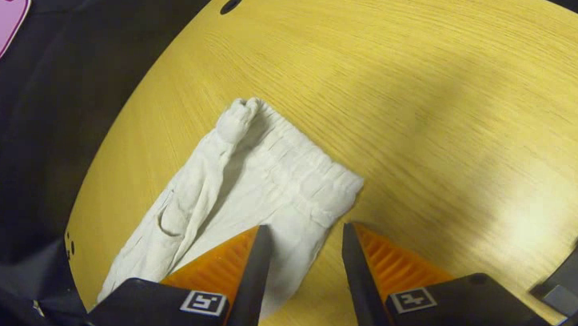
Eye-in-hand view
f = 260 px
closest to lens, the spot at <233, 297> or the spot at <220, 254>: spot at <233, 297>
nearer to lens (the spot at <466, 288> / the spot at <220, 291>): spot at <466, 288>
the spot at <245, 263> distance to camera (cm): 10.9
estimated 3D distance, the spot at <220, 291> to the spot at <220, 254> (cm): 3.2
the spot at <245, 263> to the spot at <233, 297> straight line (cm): 2.9
